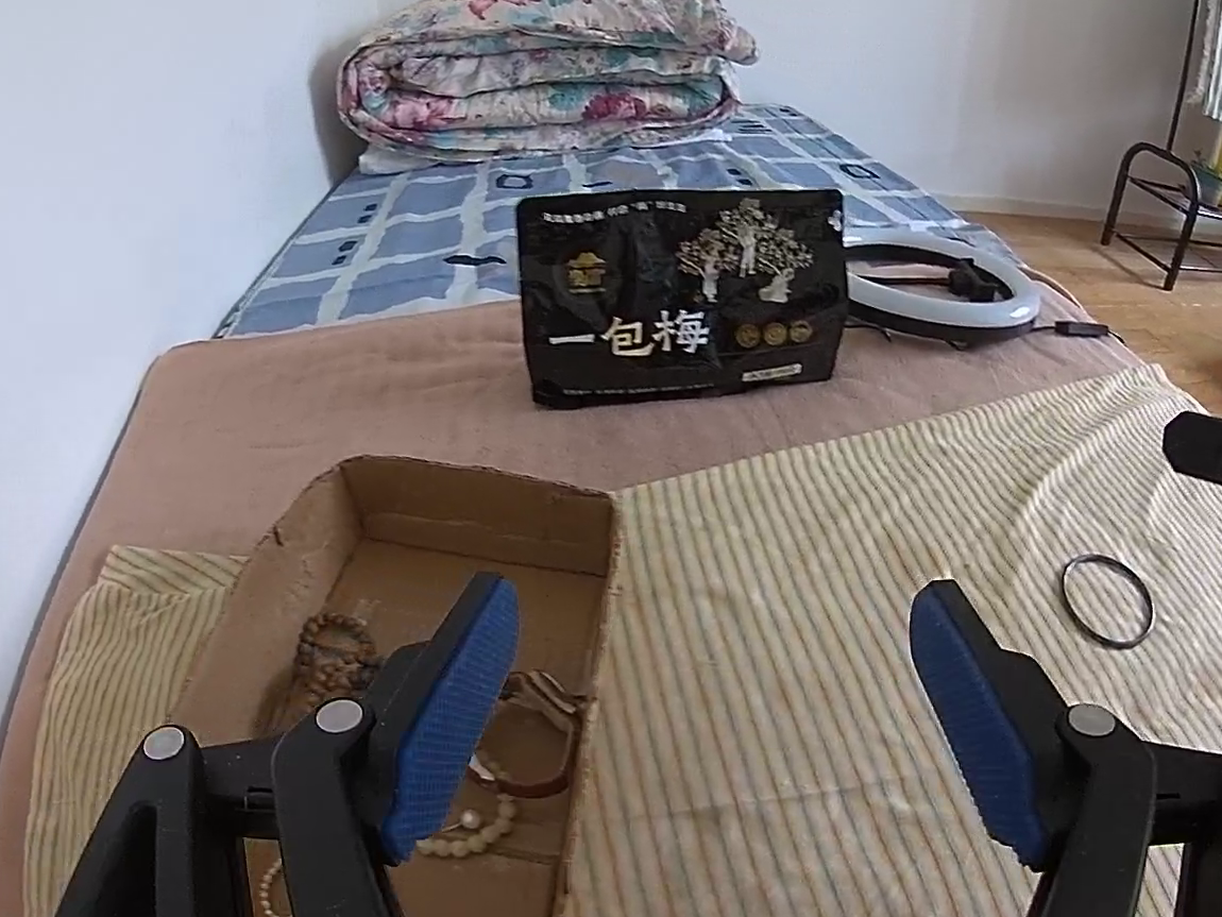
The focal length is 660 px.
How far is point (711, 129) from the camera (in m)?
1.149
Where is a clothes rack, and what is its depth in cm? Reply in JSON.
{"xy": [1169, 193], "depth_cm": 157.8}
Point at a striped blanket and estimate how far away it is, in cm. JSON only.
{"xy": [791, 888], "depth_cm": 21.4}
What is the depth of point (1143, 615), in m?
0.323
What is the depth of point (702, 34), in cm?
98.3
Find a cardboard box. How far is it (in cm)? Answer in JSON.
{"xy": [384, 543], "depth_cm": 33.9}
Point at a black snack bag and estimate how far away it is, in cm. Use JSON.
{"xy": [649, 293], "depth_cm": 44.7}
